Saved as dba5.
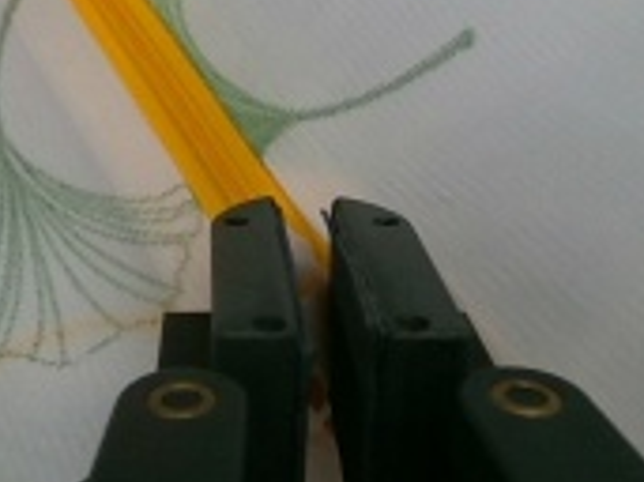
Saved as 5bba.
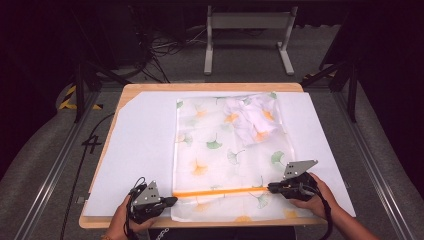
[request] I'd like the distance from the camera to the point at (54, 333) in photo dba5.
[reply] 4.7 inches.
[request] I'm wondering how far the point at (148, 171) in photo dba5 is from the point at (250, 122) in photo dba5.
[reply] 0.7 inches.
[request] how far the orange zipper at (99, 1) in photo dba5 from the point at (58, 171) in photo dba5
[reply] 1.3 inches.
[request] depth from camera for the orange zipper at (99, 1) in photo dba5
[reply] 5.4 inches.
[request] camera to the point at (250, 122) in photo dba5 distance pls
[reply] 4.7 inches.
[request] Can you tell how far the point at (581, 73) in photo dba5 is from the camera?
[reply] 5.2 inches.
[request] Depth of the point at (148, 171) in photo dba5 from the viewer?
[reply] 4.9 inches.
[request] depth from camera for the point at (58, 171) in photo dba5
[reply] 5.0 inches.
